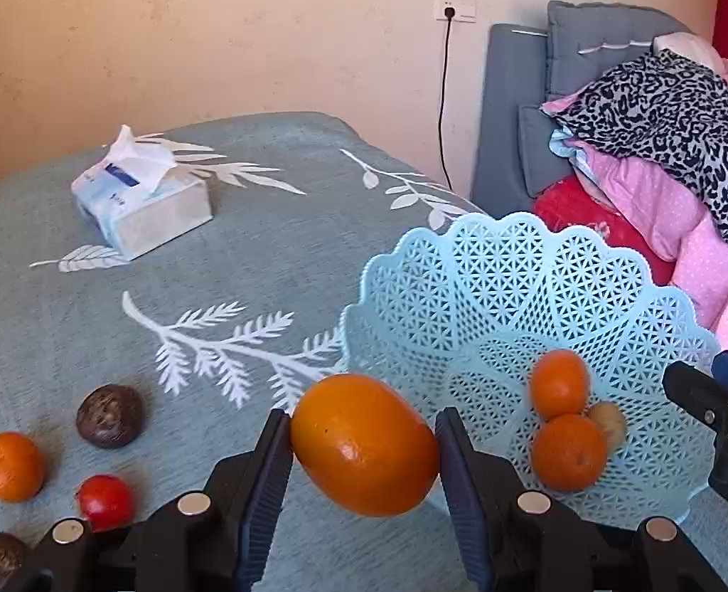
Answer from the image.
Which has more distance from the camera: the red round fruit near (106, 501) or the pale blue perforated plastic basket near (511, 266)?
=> pale blue perforated plastic basket
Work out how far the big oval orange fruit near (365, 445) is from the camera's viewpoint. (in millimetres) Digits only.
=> 106
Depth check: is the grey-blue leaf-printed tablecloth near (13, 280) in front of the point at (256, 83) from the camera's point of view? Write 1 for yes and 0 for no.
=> 1
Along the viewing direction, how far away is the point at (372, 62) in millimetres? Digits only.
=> 1206
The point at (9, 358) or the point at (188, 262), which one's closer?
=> point at (9, 358)
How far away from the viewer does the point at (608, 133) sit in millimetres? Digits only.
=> 1201
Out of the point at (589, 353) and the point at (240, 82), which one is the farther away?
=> point at (240, 82)
